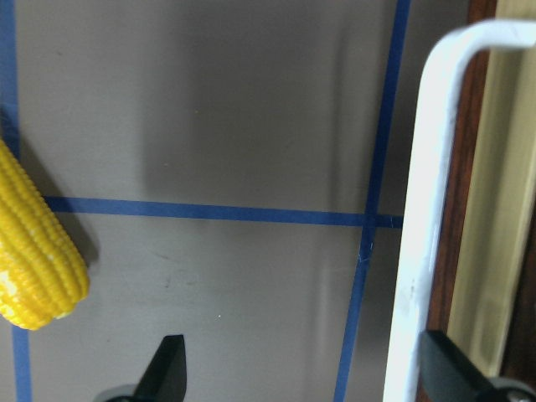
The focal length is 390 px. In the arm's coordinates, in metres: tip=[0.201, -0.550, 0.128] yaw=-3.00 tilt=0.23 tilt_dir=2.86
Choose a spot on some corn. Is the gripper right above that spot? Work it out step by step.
Corn: pixel (43, 278)
Spot straight below the gripper: (251, 245)
Gap right in the picture ≈ -0.132 m
Gap up in the picture ≈ -0.001 m
Picture right, in the arm's axes = (cos(yaw), sin(yaw)) = (cos(-3.00), sin(-3.00)) = (-0.990, -0.141)
Picture up, in the arm's axes = (-sin(yaw), cos(yaw)) = (0.141, -0.990)
Move = gap right × picture right + gap up × picture up = -0.132 × (-0.990, -0.141) + (-0.001) × (0.141, -0.990) = (0.131, 0.020) m
New position = tip + move = (0.201, -0.550) + (0.131, 0.020) = (0.332, -0.530) m
Length of the move = √(0.131² + 0.020²) = 0.133 m
Lined up (within 0.02 m)? 0.133 ≥ 0.02, so no
